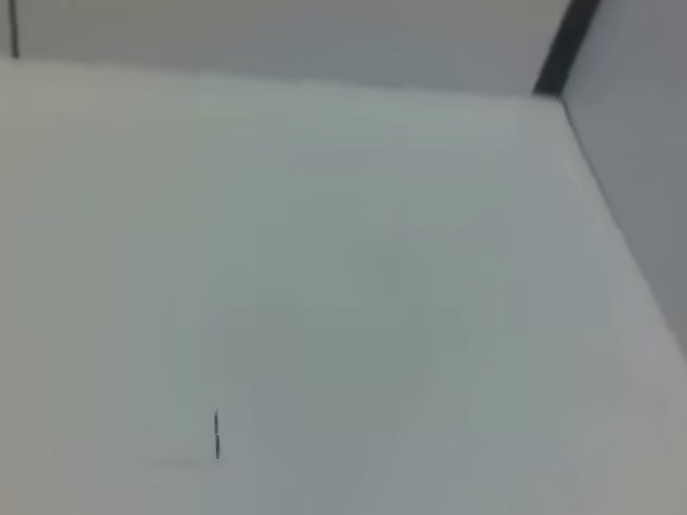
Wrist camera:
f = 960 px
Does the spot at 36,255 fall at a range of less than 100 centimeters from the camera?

Yes.

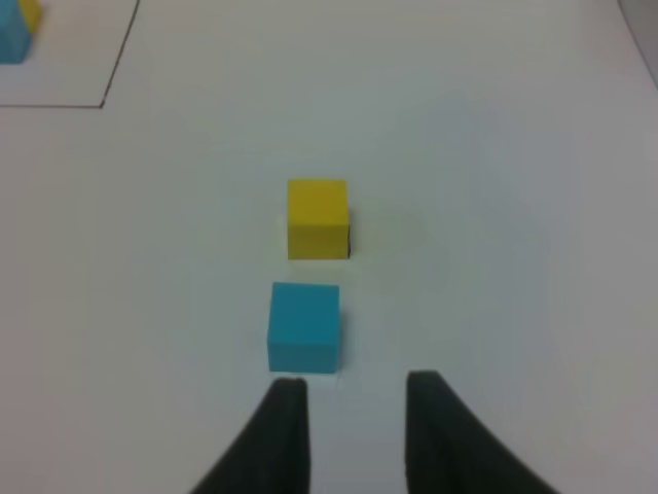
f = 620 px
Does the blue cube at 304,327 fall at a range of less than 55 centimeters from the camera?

Yes.

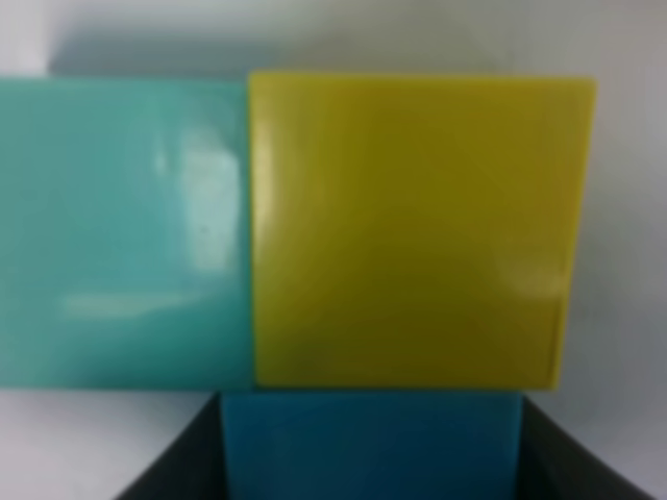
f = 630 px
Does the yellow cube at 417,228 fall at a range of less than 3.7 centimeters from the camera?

No.

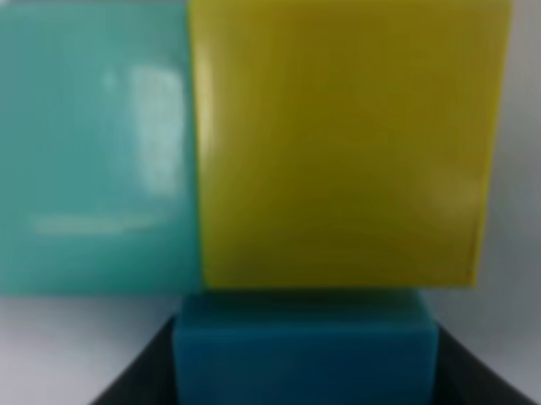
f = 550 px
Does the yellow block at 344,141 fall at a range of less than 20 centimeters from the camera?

Yes.

